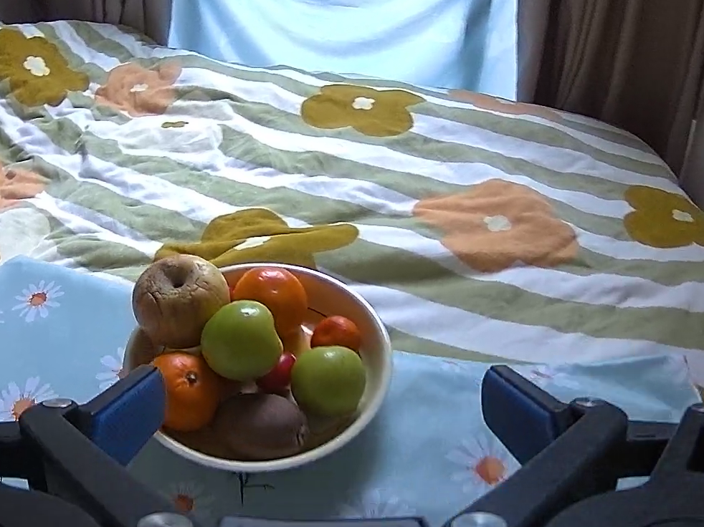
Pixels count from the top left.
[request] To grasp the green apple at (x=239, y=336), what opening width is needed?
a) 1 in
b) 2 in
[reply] b) 2 in
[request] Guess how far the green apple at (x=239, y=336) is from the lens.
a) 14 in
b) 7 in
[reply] a) 14 in
